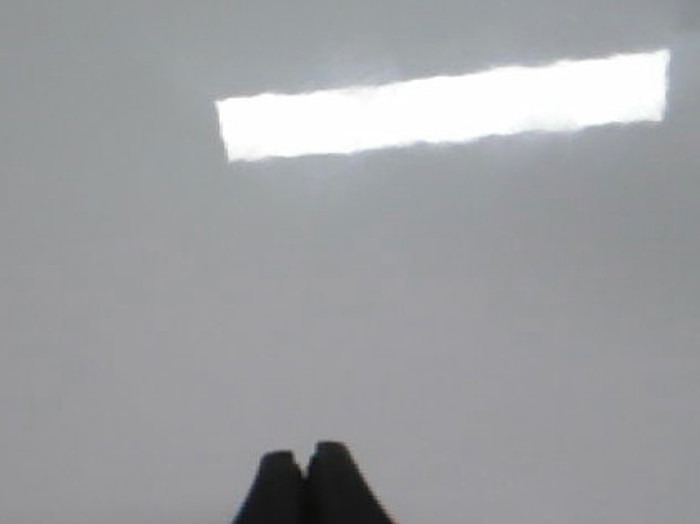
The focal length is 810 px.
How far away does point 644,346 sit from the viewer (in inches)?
12.72

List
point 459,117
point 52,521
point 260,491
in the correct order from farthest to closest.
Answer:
point 459,117 → point 52,521 → point 260,491

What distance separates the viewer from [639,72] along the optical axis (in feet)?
1.171

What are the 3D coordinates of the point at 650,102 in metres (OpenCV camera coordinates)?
(0.126, -0.067, 0.354)

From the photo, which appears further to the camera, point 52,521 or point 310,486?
point 52,521

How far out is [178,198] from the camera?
338 millimetres

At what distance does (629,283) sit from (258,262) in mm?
148

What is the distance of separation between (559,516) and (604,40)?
19.9 cm

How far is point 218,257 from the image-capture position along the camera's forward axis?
1.082ft

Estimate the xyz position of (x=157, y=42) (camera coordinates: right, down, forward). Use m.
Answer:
(-0.085, -0.097, 0.360)

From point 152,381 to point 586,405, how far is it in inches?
6.59

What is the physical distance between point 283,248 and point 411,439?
9.2cm

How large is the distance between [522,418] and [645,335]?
0.059 meters

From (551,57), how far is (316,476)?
0.294m

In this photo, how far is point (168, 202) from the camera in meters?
0.337

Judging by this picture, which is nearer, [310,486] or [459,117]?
[310,486]

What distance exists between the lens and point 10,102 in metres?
0.350

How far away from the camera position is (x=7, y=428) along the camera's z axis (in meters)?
0.306

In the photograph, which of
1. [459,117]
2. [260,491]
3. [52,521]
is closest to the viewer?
[260,491]

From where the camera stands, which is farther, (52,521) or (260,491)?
(52,521)

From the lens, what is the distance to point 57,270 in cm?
32.6

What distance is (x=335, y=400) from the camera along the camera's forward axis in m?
0.313

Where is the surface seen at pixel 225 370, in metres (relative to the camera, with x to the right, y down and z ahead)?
(-0.049, 0.042, 0.315)
